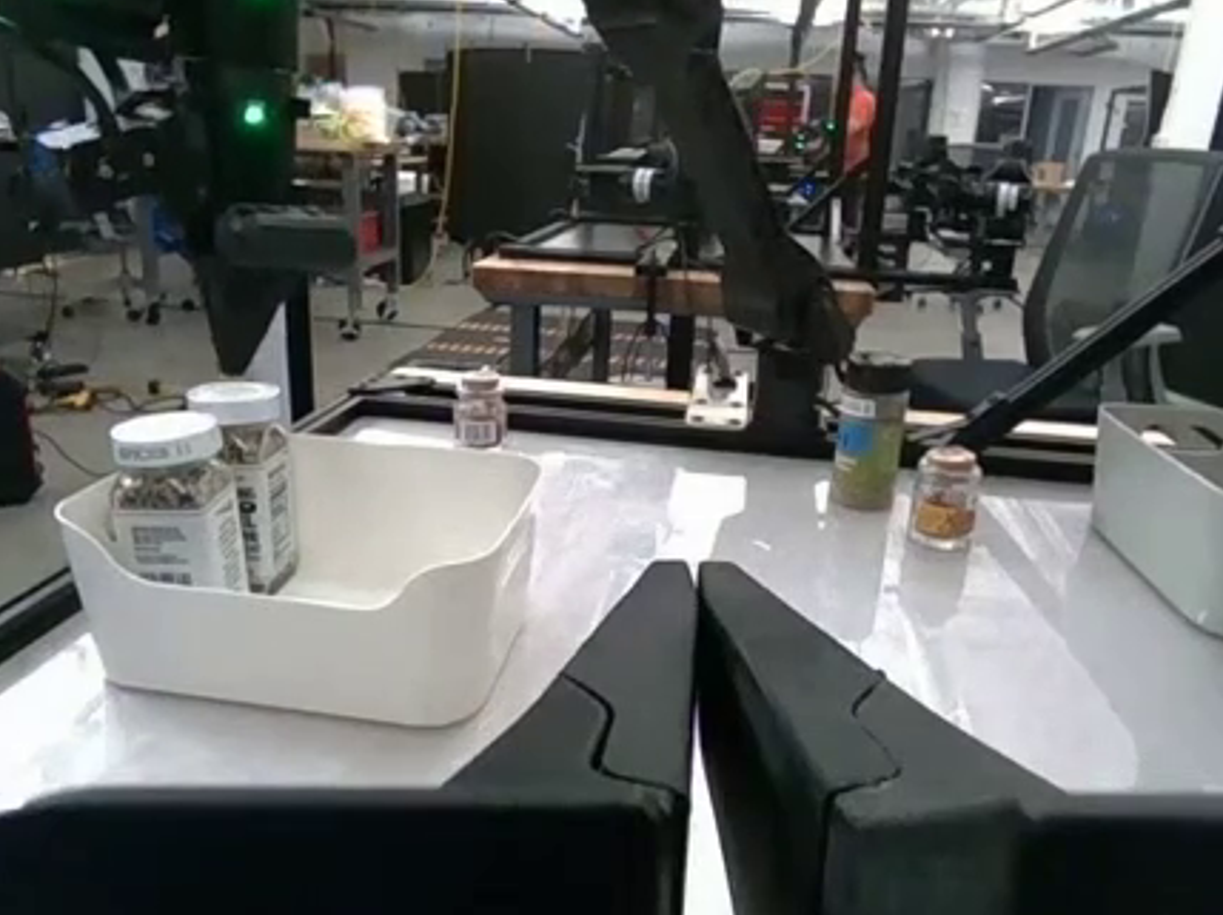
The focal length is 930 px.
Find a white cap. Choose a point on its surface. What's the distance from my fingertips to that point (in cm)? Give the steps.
Where the fingertips would meet: at (702, 608), depth ≈ 11.0 cm
White cap: at (163, 440), depth ≈ 38.0 cm
Ahead = object depth - fingertip depth = 38.0 - 11.0 = 27.0 cm
Right of the fingertips ≈ -19.7 cm
Down from the fingertips ≈ -2.2 cm
Total distance = sqrt(ahead^2 + right^2 + down^2) = sqrt(27.0^2 + (-19.7)^2 + (-2.2)^2) = 33.5 cm
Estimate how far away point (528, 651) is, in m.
0.450
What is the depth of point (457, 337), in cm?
459.9
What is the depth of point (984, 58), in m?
3.766
